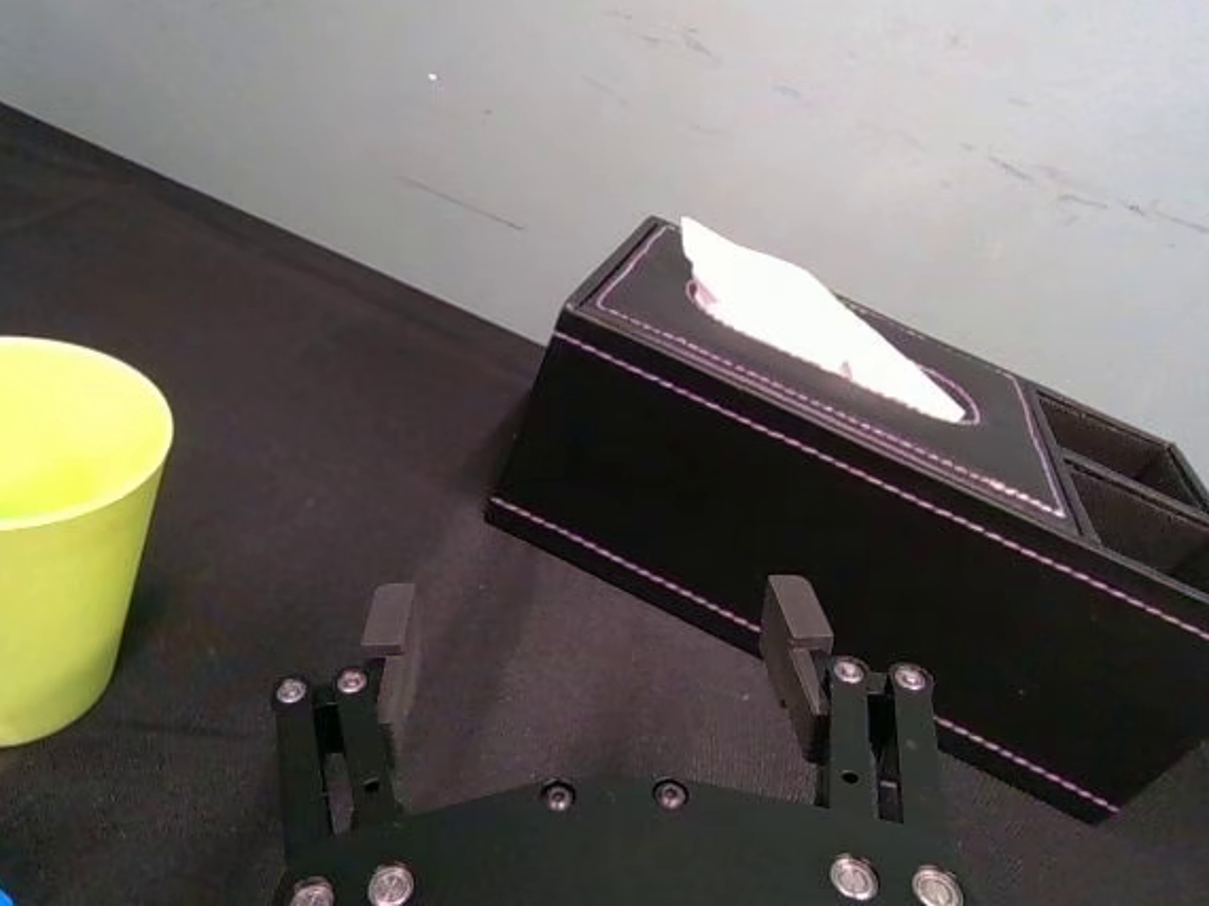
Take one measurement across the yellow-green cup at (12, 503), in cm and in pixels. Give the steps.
Real size ≈ 9.6 cm
Opposite edges: (12, 338), (12, 745)
Size in the image = 745 - 338 = 407 px
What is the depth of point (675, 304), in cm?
29.4
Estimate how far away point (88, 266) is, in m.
0.374
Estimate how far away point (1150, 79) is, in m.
0.512
